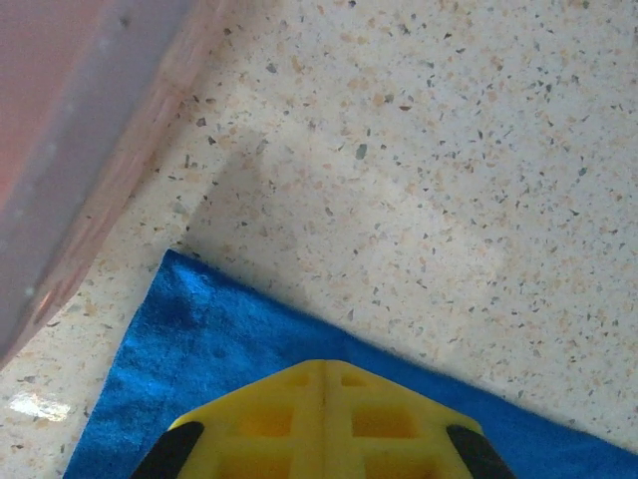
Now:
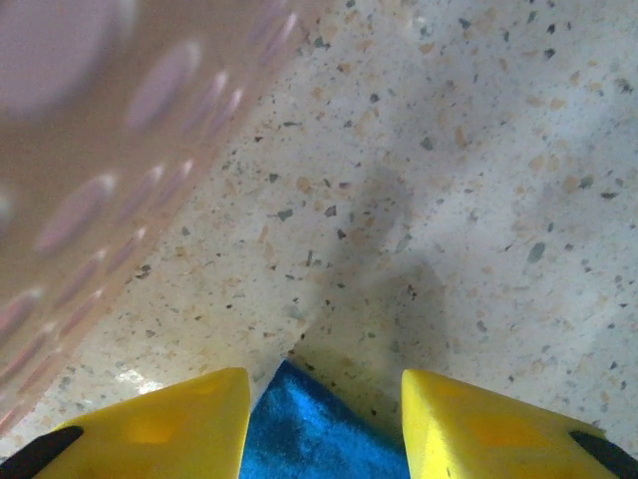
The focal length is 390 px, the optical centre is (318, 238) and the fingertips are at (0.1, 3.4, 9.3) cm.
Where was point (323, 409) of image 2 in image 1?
[207, 279]
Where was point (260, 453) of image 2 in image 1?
[158, 327]
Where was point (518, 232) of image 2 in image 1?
[346, 135]
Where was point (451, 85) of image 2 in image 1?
[284, 23]
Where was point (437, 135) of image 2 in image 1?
[278, 61]
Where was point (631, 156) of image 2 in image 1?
[416, 80]
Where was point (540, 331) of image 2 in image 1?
[372, 213]
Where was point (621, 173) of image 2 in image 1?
[411, 91]
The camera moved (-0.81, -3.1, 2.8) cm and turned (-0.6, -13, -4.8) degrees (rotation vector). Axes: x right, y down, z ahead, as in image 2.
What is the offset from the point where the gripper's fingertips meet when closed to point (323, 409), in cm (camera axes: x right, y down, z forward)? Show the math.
Match in image 1: (207, 279)
Lens distortion: small
Without the rotation = (207, 279) rotated by (0.6, 13, 4.8) degrees = (296, 268)
Disparity in y = 268 − 409 = -141 px
Pixels from centre = 268 − 238 = 30 px
Depth = (focal length × move down − pixels from centre × move ahead) ÷ disparity = (390 × (-3.1) − 30 × 2.8) ÷ (-141) = (-1209 − 84) ÷ (-141) = -1293 ÷ (-141) = 9.2 cm
Right of the camera = (x − centre x) × depth ÷ focal length = (323 − 318) × 9.2 ÷ 390 = 0.1 cm
Down from the camera = (y − centre y) × depth ÷ focal length = (409 − 238) × 9.2 ÷ 390 = 4.0 cm
From the fingertips = (right, down, depth) − fingertips = (0.1, 4.0, 9.2) − (0.1, 3.4, 9.3) = (0.0, 0.6, -0.1) cm
Between the fingers? yes
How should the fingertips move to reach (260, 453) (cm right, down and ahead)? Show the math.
Match in image 1: (158, 327)
Lens distortion: small
Without the rotation = (158, 327) rotated by (0.6, 13, 4.8) degrees = (248, 308)
Disparity in y = 308 − 453 = -145 px
Pixels from centre = 308 − 238 = 70 px
Depth = (focal length × move down − pixels from centre × move ahead) ÷ disparity = (390 × (-3.1) − 70 × 2.8) ÷ (-145) = (-1209 − 196) ÷ (-145) = -1405 ÷ (-145) = 9.7 cm
Right of the camera = (x − centre x) × depth ÷ focal length = (260 − 318) × 9.7 ÷ 390 = -1.4 cm
Down from the camera = (y − centre y) × depth ÷ focal length = (453 − 238) × 9.7 ÷ 390 = 5.3 cm
From the fingertips = (right, down, depth) − fingertips = (-1.4, 5.3, 9.7) − (0.1, 3.4, 9.3) = (-1.5, 1.9, 0.4) cm
Between the fingers? no
